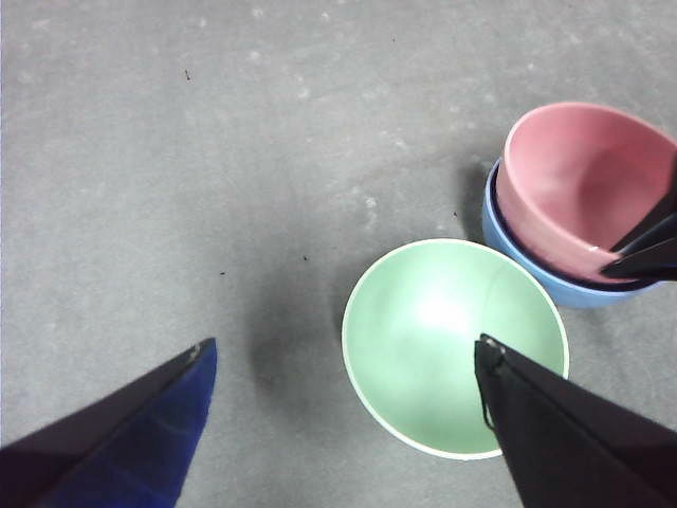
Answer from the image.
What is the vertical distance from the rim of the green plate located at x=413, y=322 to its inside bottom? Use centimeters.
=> 6.5
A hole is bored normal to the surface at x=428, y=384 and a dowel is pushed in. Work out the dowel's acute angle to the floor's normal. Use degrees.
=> 14
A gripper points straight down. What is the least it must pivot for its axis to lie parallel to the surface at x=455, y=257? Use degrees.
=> 22
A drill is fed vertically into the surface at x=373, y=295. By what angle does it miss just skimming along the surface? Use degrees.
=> 23
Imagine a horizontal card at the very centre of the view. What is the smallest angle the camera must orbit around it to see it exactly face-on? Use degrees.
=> 27
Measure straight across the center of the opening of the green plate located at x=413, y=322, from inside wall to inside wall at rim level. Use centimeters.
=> 13.9
